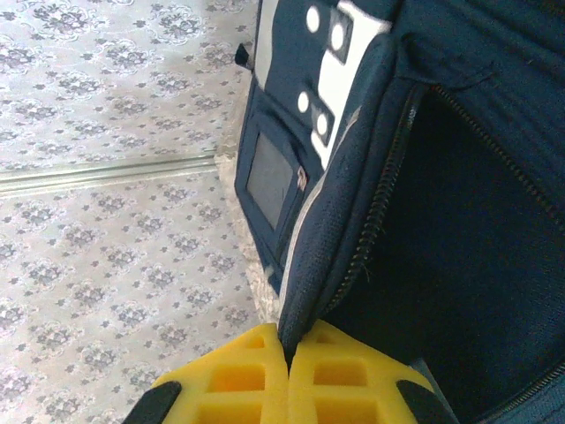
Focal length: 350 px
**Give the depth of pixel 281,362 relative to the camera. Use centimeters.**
Depth: 7.0cm.

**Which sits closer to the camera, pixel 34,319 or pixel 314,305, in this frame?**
I'd say pixel 314,305.

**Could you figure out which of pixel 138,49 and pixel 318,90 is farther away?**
Pixel 138,49 is further away.

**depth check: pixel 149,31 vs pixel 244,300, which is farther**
Probably pixel 244,300.

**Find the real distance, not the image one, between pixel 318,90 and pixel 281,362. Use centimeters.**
Roughly 22.5cm.

